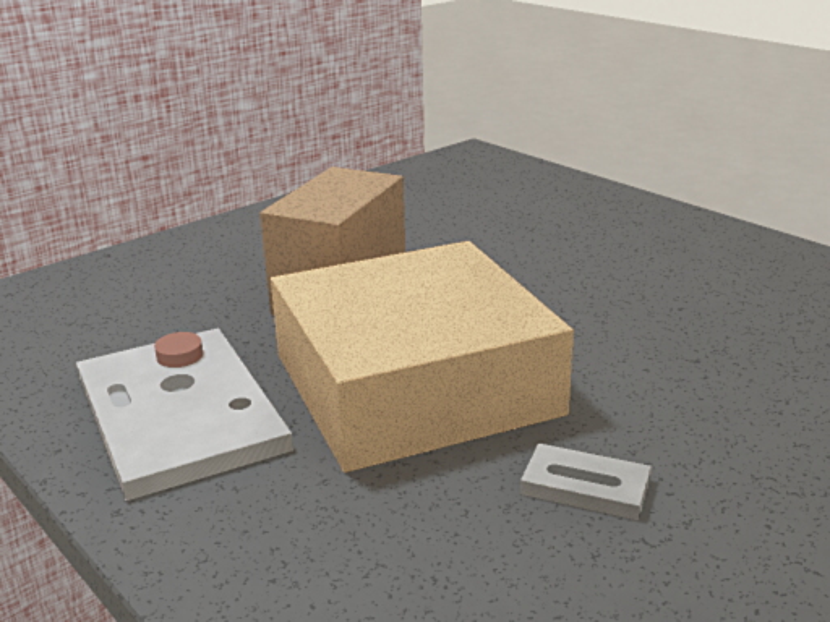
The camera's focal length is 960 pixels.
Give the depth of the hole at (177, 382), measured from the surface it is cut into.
0.012m.
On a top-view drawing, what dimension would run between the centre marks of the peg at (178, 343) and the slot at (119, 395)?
0.062m.
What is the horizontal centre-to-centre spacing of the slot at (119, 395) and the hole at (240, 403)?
0.088m.
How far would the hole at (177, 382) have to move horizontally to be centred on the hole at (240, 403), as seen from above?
0.057m.
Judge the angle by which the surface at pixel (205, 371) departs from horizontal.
0°.
